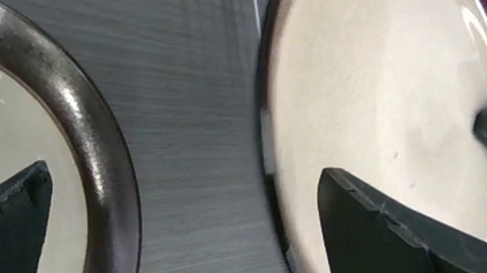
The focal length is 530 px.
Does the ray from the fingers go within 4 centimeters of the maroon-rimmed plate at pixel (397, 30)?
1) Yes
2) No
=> 2
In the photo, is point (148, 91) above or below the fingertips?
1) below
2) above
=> 2
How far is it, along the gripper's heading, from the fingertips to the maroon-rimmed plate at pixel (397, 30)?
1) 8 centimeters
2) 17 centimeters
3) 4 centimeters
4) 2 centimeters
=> 1
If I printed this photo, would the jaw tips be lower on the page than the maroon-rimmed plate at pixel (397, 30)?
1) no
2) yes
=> 2
